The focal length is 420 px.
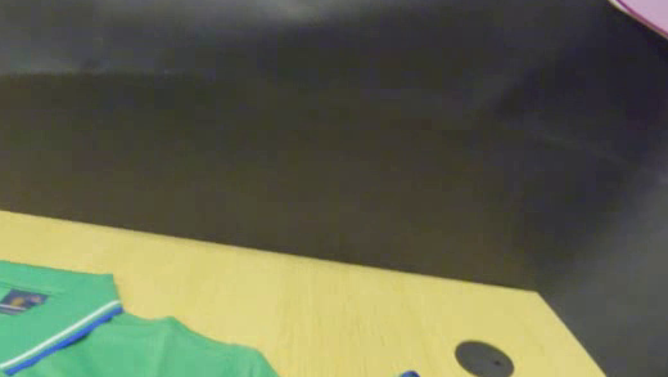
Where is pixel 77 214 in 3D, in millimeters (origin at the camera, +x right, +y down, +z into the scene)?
(-271, 17, 376)

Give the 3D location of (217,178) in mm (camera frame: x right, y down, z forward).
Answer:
(-105, -13, 366)

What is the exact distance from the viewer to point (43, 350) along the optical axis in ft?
0.623

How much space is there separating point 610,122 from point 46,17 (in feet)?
1.765

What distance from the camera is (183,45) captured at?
31.0 cm

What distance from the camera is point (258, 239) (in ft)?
1.313

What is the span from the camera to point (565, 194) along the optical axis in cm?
36.4

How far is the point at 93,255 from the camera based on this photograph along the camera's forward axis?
331 mm

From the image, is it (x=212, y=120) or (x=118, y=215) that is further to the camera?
(x=118, y=215)

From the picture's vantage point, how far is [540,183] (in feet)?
1.187

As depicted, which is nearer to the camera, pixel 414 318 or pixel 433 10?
pixel 433 10

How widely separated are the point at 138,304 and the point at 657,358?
1.909 feet

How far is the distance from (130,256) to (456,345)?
305 millimetres

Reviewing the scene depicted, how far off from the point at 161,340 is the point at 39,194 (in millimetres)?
264

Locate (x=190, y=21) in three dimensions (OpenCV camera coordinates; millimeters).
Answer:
(-114, -165, 303)

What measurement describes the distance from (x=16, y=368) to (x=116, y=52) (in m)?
0.290

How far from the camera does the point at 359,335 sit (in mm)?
295

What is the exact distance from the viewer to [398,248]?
0.403 meters

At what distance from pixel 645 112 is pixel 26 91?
595 mm

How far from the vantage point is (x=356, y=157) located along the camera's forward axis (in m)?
0.358

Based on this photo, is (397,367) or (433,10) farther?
(433,10)
